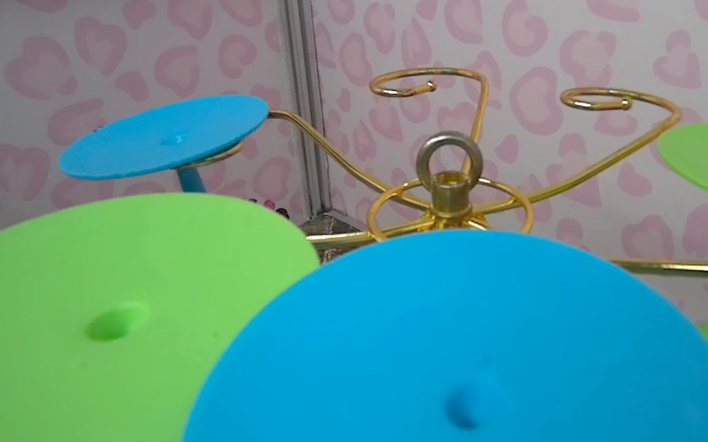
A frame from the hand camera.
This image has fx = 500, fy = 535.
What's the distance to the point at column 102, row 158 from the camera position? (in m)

0.203 metres, roughly.

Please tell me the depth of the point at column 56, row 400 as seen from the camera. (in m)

Somewhere near 0.086 metres.

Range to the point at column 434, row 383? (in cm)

Close to 7.1 centimetres.

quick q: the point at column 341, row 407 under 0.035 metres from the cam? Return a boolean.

False

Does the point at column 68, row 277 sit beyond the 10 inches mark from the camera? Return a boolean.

False

